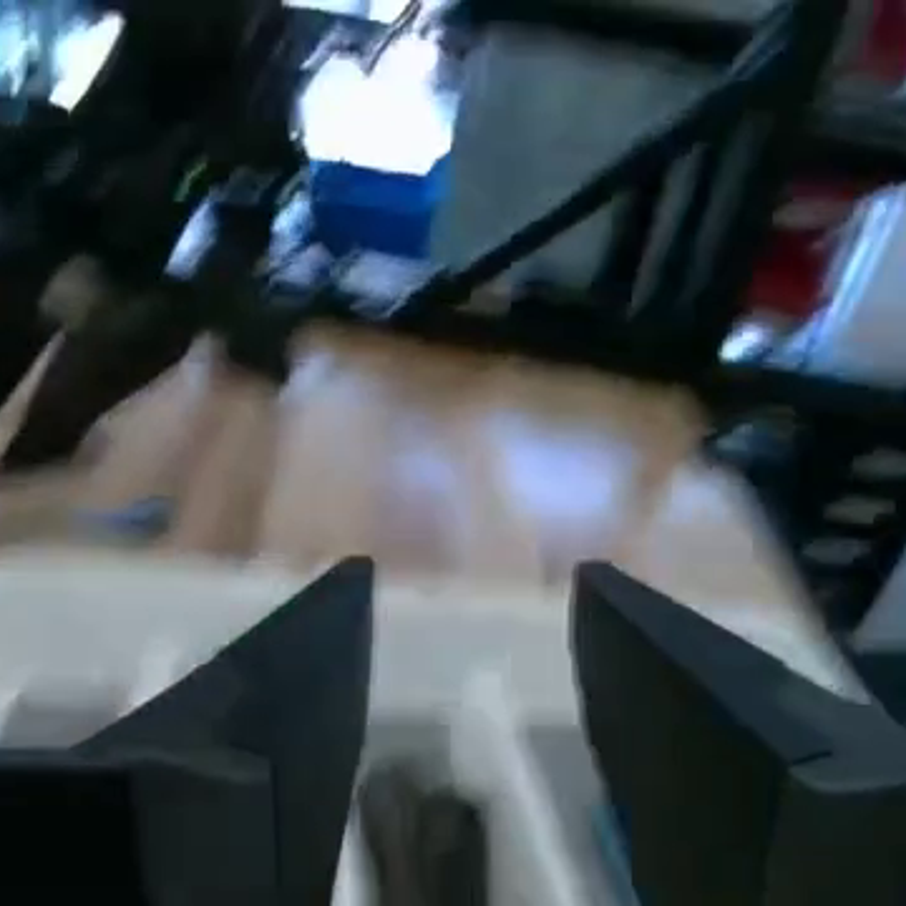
- I need to know whether the tray @ (64, 643) is less than 3.7 inches from the hand's fingertips. (Y/N)
- N
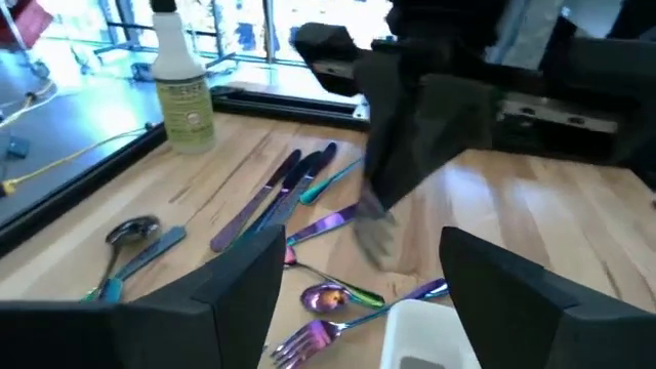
- I need to know whether the spray bottle @ (182, 93) is less than 20 inches from the hand's fingertips. (Y/N)
- Y
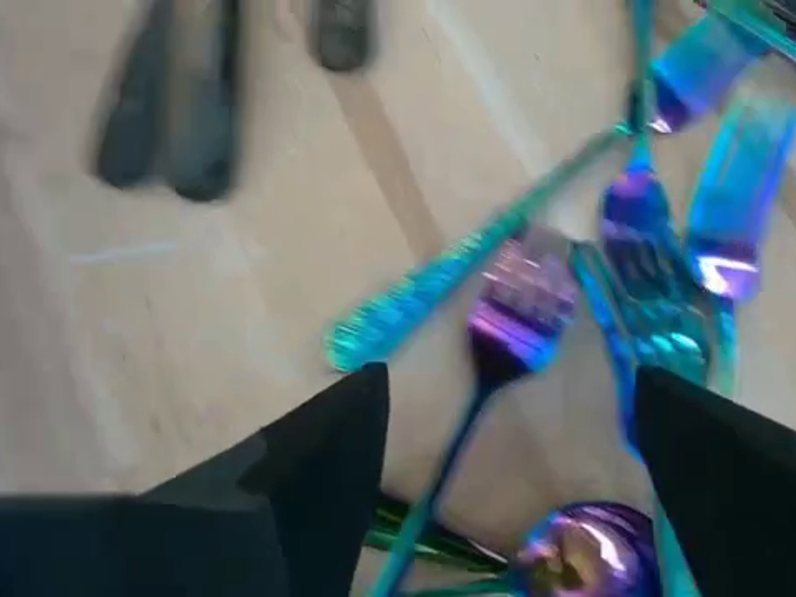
- I need to know whether the iridescent fork @ (509, 315) is less than 4 inches from the hand's fingertips. (Y/N)
- Y
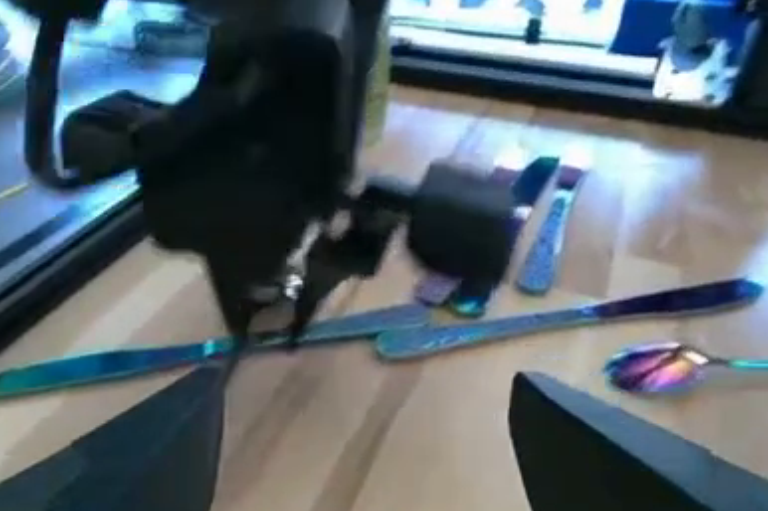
- I need to know whether the small iridescent spoon @ (661, 362) is less than 20 inches from the hand's fingertips. (Y/N)
- Y
